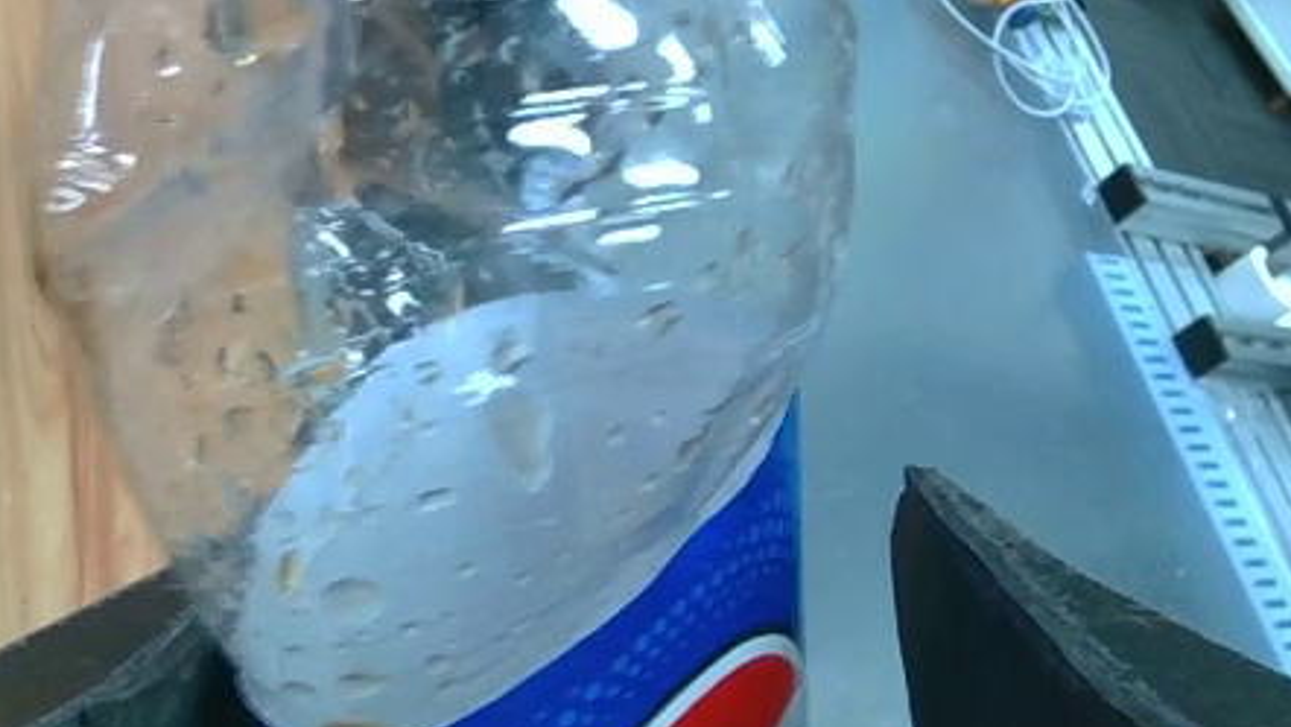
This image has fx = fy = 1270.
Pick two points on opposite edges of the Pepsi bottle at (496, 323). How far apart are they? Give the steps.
Actual size ≈ 4.7 cm
Endpoints: (63, 314), (813, 331)
Size in pixels = √((813 − 63)² + (331 − 314)²) = 750 px
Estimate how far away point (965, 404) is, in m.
0.59
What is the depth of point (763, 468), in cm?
8.7
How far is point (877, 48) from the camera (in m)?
0.72
